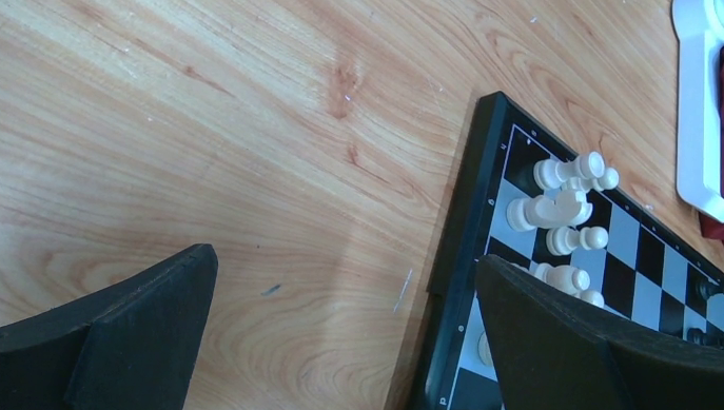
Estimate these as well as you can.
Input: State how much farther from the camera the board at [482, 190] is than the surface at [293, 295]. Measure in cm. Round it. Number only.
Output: 4
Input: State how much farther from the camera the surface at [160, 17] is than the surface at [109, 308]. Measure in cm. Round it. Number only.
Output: 8
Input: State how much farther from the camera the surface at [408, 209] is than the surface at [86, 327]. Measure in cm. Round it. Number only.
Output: 14
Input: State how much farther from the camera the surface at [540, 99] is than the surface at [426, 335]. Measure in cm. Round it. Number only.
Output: 8
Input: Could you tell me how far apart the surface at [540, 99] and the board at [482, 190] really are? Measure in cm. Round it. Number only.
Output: 10
